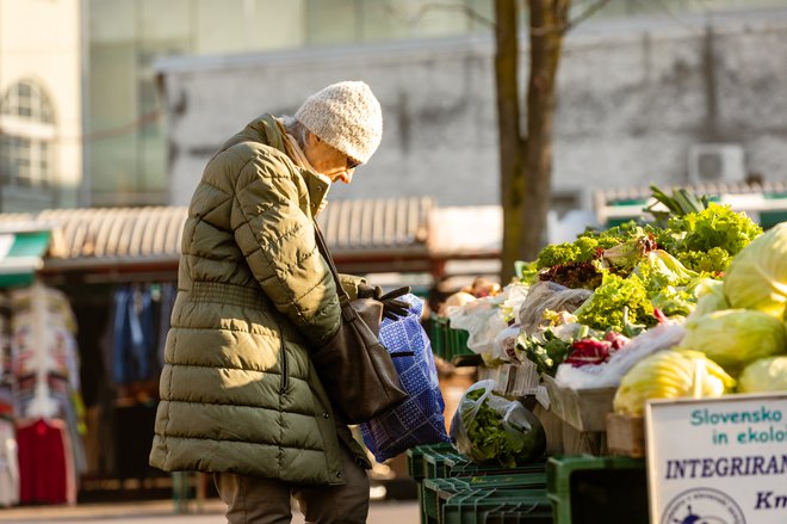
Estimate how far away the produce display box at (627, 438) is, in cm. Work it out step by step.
Endpoints: (625, 416), (625, 456)
Real span ≈ 9.6 cm
Span in the image = 456 − 416 = 40 px
Focal length ≈ 2940 px
Distance = focal length × real span / span in the image = 2940 × 9.6 / 40 = 705.6 cm
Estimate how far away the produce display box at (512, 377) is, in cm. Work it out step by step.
Endpoints: (478, 379), (539, 375)
Real span ≈ 21.3 cm
Span in the image = √((539 − 478)² + (379 − 375)²) = 61 px
Distance = focal length × real span / span in the image = 2940 × 21.3 / 61 = 1026.6 cm
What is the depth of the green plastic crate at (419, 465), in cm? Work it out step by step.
Endpoints: (410, 477), (449, 443)
Real span ≈ 20.9 cm
Span in the image = √((449 − 410)² + (477 − 443)²) = 52 px
Distance = focal length × real span / span in the image = 2940 × 20.9 / 52 = 1181.7 cm
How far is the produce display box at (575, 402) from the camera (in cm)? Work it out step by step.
Endpoints: (543, 383), (614, 394)
Real span ≈ 18.4 cm
Span in the image = √((614 − 543)² + (394 − 383)²) = 72 px
Distance = focal length × real span / span in the image = 2940 × 18.4 / 72 = 751.3 cm
